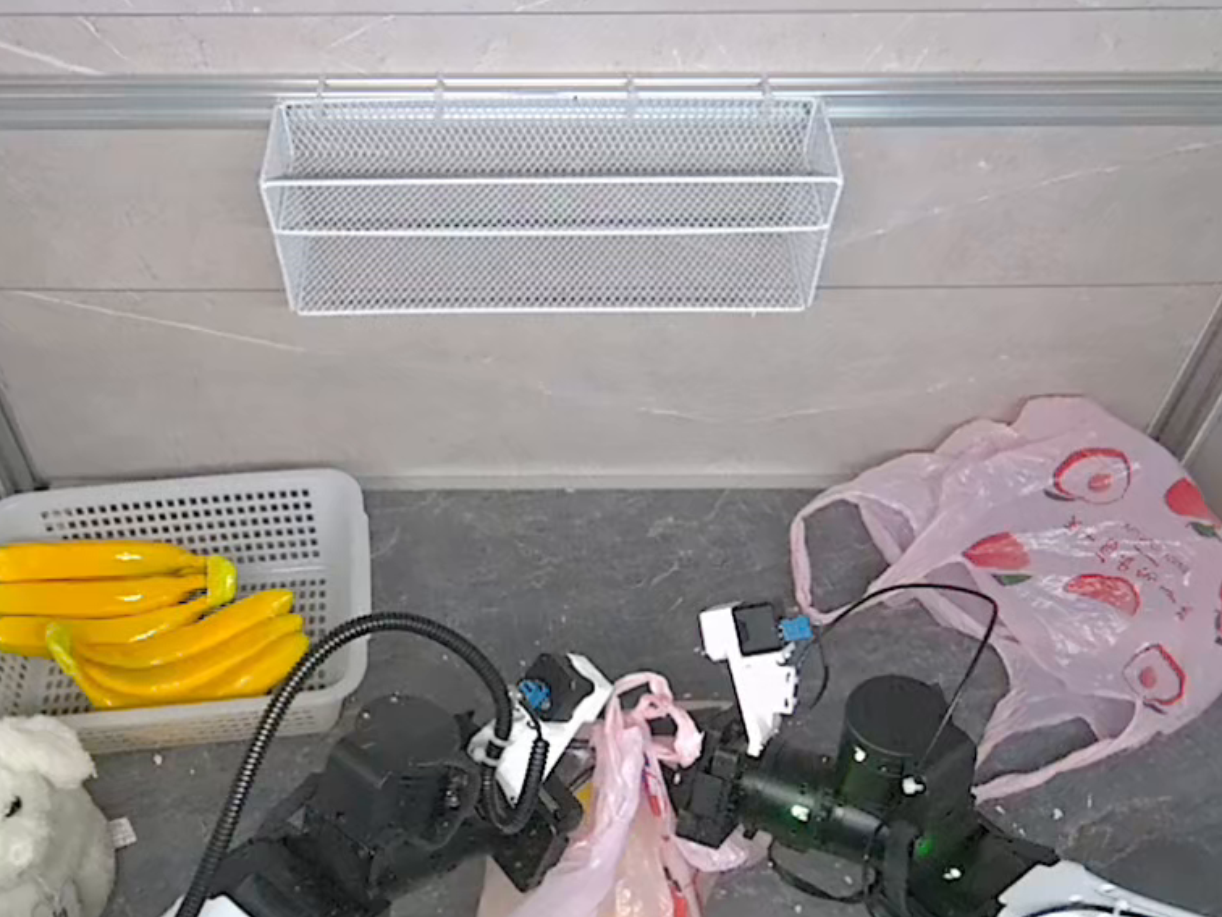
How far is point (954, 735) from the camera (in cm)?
63.0
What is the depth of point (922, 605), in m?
1.113
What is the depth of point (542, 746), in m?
0.628
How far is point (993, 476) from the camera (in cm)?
110.7
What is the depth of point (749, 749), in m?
0.717
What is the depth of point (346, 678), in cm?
95.8
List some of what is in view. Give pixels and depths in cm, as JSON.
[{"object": "orange yellow banana bunch", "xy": [131, 626], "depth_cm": 106.9}, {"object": "pink strawberry plastic bag", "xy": [1101, 584], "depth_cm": 104.1}]
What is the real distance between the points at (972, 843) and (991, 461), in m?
0.533
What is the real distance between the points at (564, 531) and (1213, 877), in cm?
64.7
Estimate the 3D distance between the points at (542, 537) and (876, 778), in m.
0.590
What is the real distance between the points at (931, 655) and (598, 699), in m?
0.550
